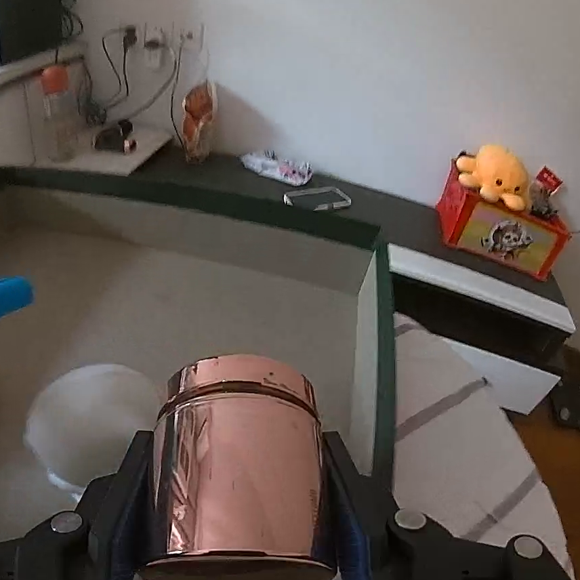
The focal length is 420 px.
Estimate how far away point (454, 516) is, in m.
0.167
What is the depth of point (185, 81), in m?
0.996
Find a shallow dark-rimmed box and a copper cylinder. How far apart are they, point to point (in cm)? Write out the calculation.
Shallow dark-rimmed box: at (146, 276), depth ≈ 26.1 cm
Copper cylinder: at (236, 478), depth ≈ 8.3 cm
Offset across the image ≈ 8.8 cm
Depth offset = 26.1 - 8.3 = 17.8 cm
Distance = √(offset across the image² + depth offset²) = √(8.8² + 17.8²) = 19.9 cm
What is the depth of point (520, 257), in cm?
86.1
